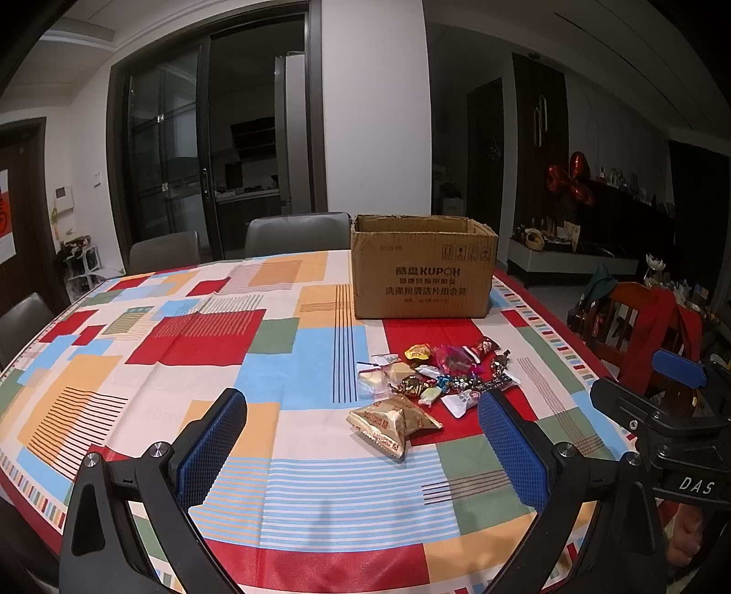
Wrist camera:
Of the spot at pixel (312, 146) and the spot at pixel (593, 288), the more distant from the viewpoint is the spot at pixel (312, 146).
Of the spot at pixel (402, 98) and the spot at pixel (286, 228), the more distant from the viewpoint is the spot at pixel (402, 98).
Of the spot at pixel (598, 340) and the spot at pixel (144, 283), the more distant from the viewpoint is the spot at pixel (144, 283).
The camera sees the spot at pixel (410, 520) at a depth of 187 millimeters.
